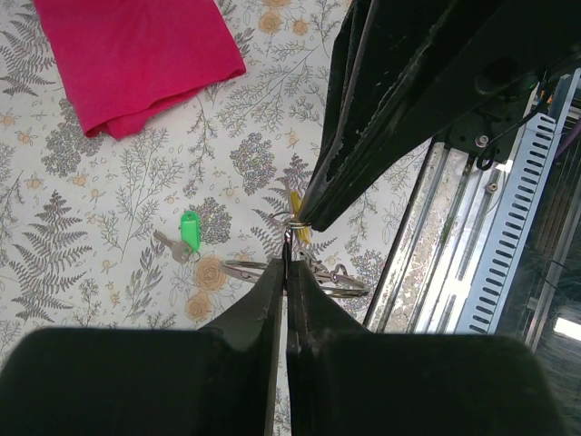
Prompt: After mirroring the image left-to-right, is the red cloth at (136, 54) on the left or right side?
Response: Right

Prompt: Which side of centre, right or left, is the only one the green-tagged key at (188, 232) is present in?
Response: Left

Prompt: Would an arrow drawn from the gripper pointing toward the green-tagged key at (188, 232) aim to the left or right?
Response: Left

